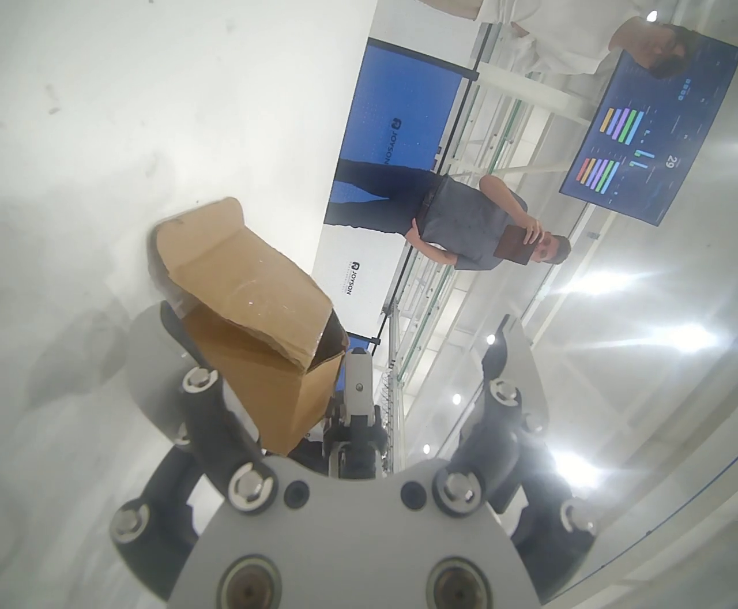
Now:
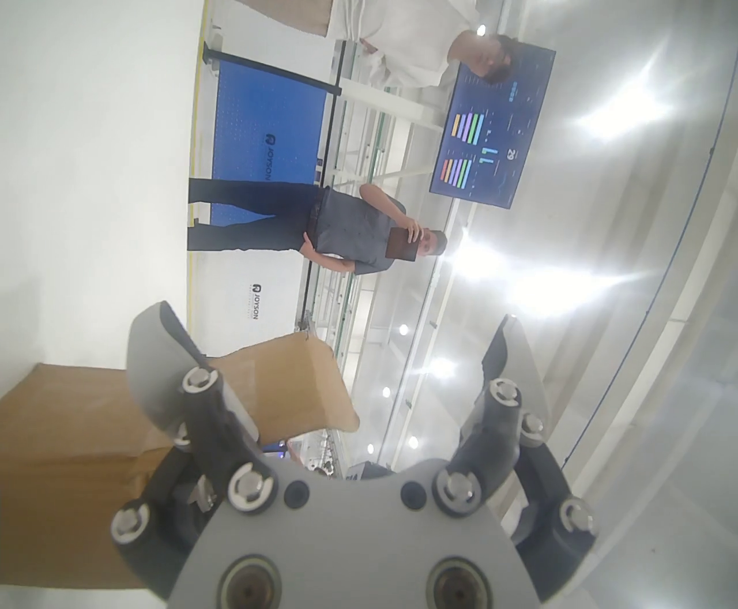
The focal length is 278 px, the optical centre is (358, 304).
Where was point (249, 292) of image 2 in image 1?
[348, 268]
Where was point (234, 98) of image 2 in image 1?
[369, 81]
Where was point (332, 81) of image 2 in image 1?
[470, 65]
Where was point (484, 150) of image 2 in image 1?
[638, 152]
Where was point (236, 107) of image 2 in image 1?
[369, 90]
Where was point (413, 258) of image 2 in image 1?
[524, 262]
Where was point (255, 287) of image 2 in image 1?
[354, 264]
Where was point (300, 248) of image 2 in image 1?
[405, 233]
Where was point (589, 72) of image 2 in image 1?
out of view
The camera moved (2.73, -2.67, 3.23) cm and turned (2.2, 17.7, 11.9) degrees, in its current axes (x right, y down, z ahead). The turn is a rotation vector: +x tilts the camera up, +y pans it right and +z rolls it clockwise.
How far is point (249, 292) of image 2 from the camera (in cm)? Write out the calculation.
In image 1: (348, 268)
Lens distortion: small
With the camera's turn undone = (348, 268) rotated by (-2.2, -17.7, -11.9) degrees = (252, 289)
Shift in x = 252 − 249 = 3 px, too small to triangulate
Estimated depth ≈ 299.0 cm
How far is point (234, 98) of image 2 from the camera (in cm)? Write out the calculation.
In image 1: (369, 81)
Lens distortion: too large to triangulate
Estimated depth ≈ 235.6 cm
